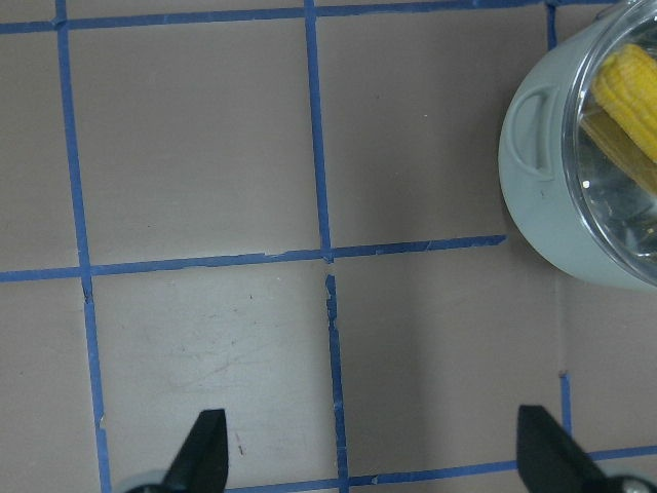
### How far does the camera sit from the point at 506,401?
approximately 49.6 cm

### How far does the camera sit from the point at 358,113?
approximately 47.4 cm

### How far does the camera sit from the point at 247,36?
approximately 46.4 cm

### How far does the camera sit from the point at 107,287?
approximately 47.1 cm

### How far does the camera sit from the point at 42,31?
approximately 45.5 cm

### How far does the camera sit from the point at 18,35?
approximately 45.4 cm

